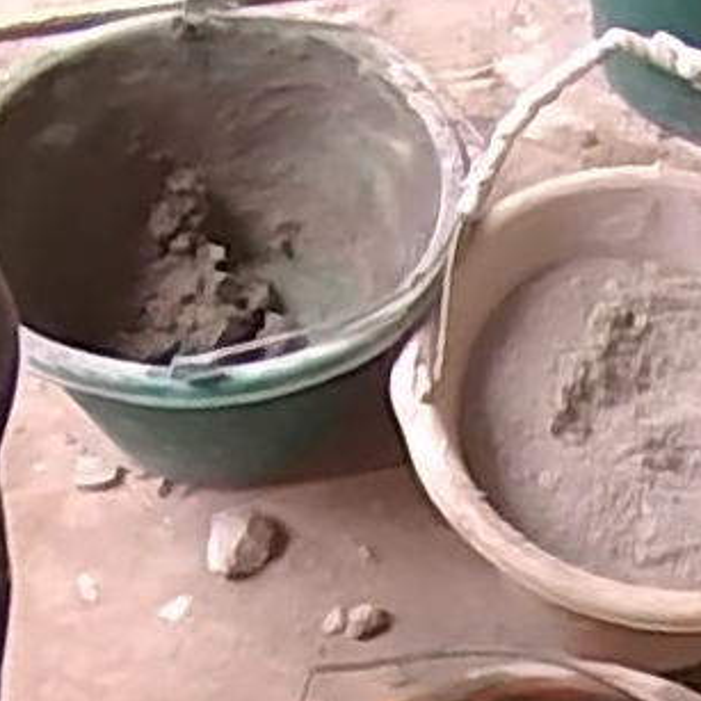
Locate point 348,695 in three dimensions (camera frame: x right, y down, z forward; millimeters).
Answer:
(-1, 181, 775)

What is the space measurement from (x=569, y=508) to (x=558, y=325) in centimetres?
11.0

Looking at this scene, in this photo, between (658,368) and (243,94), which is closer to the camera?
(658,368)

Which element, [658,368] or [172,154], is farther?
[172,154]

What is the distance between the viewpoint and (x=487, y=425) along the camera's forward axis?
0.730 meters

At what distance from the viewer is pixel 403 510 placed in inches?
33.21

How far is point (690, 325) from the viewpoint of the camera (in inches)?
30.32

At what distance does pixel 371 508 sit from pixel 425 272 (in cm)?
19.0

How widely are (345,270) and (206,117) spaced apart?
12.9 centimetres

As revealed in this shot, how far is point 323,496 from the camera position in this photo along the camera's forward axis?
0.848 m

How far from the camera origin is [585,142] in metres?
1.048

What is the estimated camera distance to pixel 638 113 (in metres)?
1.024

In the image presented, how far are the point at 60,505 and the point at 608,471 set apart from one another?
0.335 meters

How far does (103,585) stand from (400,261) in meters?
0.255

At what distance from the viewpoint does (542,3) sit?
1.133 meters

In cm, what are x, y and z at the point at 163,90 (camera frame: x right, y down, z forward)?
(-11.1, -15.5, 85.9)

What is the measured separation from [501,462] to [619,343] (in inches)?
4.10

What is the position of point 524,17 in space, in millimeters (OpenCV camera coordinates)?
(133, -256, 1099)

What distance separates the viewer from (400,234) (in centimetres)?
86.2

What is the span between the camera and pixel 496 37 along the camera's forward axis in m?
1.081
